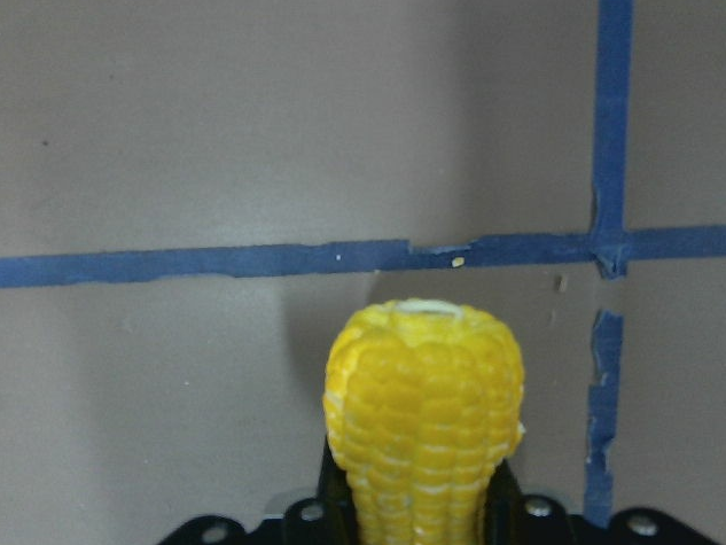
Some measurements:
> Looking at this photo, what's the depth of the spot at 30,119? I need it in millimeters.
180 millimeters.
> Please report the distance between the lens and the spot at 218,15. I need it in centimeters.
17.2 centimeters.
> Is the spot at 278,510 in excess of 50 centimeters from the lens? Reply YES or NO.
NO.
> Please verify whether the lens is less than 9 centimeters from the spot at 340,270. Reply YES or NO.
NO.
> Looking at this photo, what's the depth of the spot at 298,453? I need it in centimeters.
20.3 centimeters.
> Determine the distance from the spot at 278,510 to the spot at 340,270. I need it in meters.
0.097 meters.
